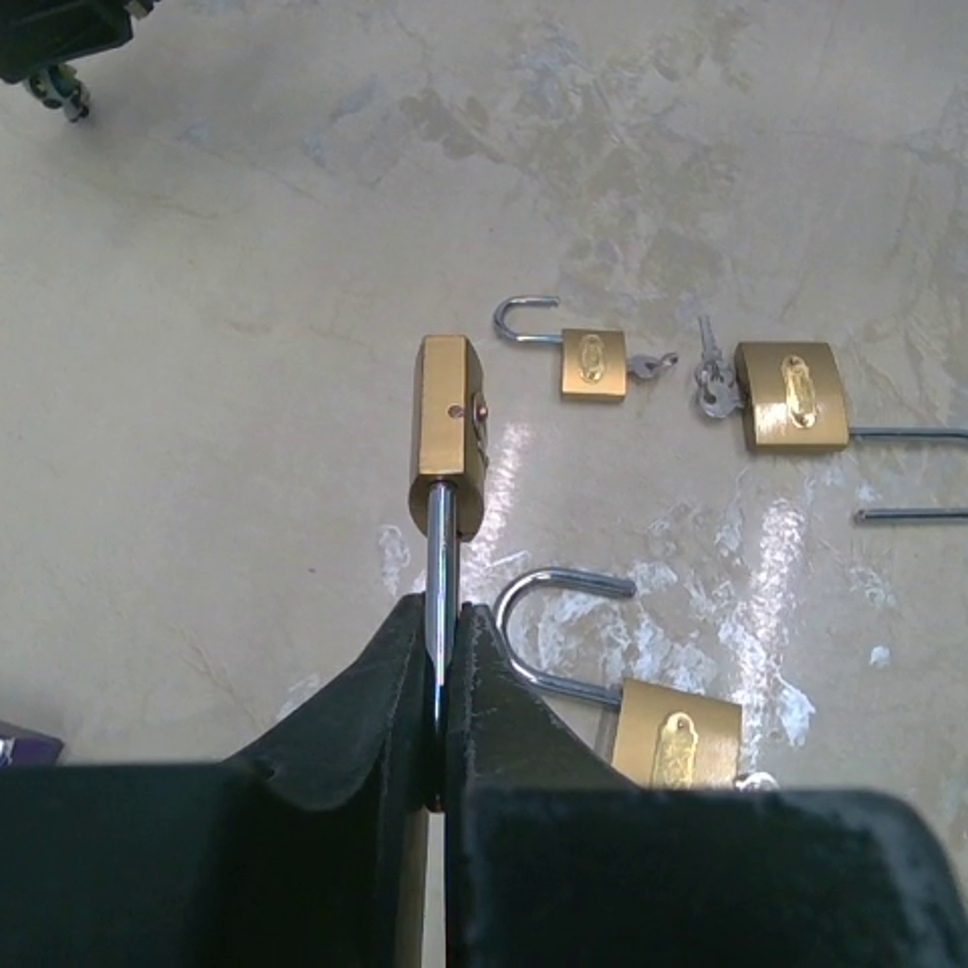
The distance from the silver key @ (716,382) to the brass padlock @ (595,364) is 0.061 meters.
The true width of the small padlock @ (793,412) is 0.047 meters.
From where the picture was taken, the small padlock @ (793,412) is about 0.370 meters away.
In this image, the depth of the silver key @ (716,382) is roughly 0.386 meters.
